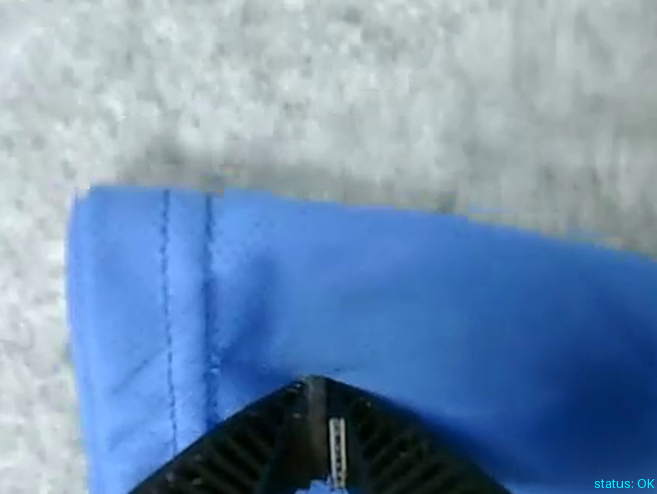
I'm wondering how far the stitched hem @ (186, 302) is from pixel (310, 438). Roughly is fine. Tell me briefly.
The distance is about 31 millimetres.
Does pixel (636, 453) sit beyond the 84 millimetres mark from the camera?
yes
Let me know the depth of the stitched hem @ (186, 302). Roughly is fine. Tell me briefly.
Close to 119 millimetres.
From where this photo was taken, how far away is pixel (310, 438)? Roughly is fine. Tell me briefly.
Somewhere near 116 millimetres.
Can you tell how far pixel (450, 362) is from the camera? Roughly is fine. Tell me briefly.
Somewhere near 120 millimetres.
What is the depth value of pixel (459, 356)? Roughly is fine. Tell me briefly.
About 119 millimetres from the camera.
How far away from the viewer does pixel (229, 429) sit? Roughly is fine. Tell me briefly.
108 millimetres or so.
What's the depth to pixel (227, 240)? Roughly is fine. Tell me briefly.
I'd estimate 116 millimetres.
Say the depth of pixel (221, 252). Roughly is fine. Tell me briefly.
It's about 117 millimetres away.
